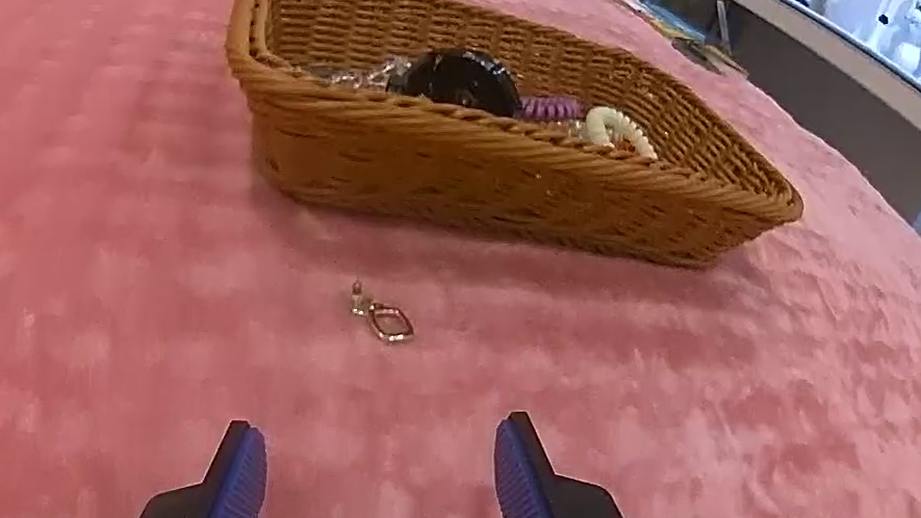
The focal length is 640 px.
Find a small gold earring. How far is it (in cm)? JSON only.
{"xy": [384, 316], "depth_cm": 22.0}
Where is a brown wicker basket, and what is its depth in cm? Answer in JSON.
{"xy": [384, 150], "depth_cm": 22.9}
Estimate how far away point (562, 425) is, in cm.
20.1
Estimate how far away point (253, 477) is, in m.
0.114
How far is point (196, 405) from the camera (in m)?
0.168
